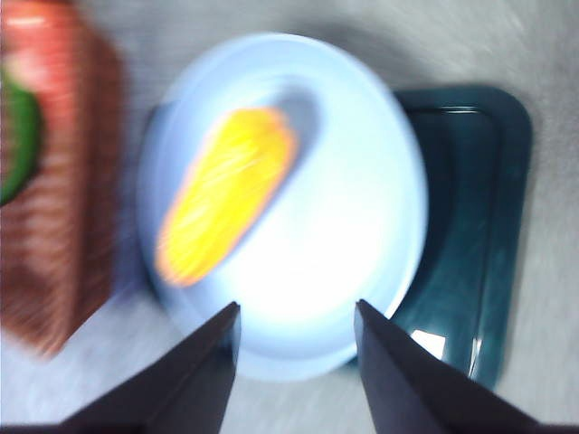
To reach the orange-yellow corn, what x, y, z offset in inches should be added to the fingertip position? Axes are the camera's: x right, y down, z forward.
(-1.5, -1.8, 3.9)

